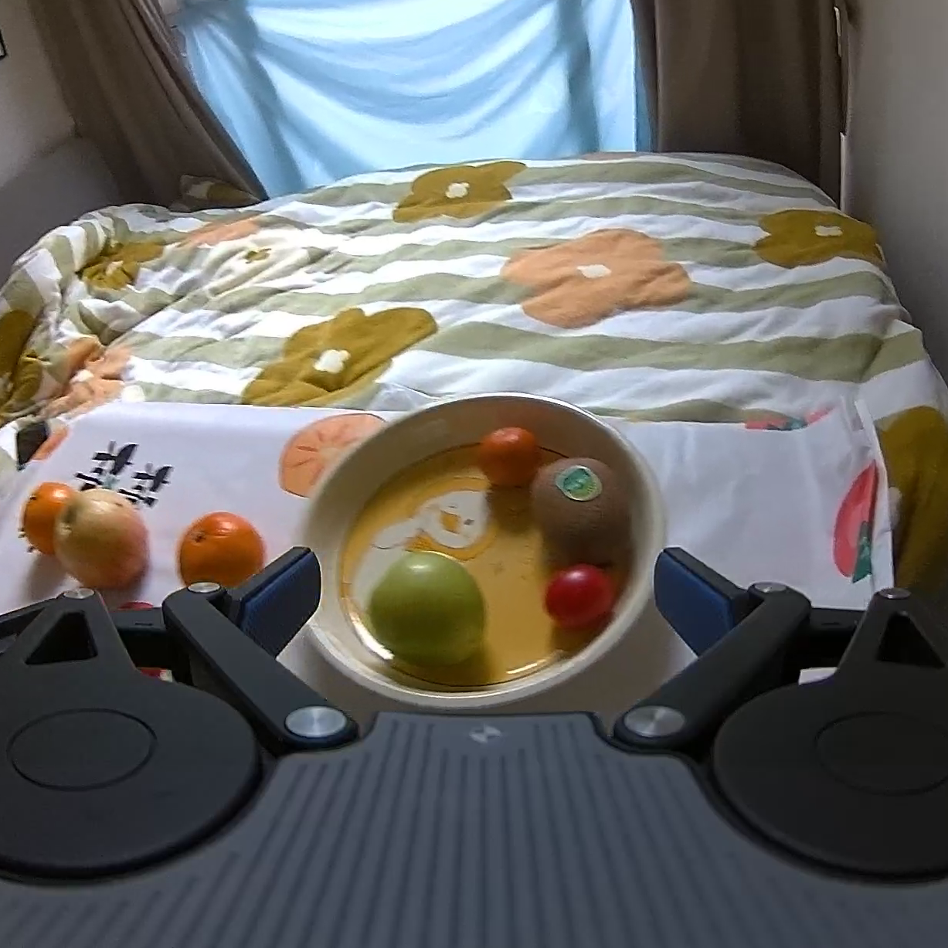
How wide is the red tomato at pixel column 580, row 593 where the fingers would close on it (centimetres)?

Approx. 3.4 cm

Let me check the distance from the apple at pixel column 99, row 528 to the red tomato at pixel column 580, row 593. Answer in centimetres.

Approx. 31.0 cm

